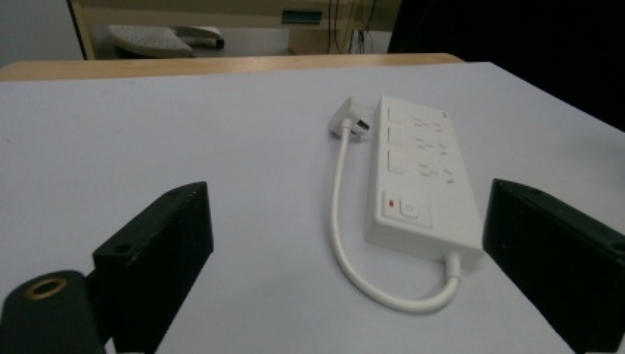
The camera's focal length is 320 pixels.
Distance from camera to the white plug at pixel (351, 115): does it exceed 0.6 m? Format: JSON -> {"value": false}
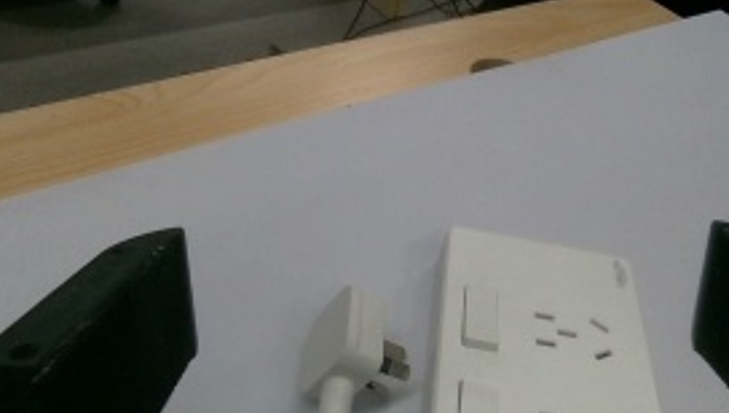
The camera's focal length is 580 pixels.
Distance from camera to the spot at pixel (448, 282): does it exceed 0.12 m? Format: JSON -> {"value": true}
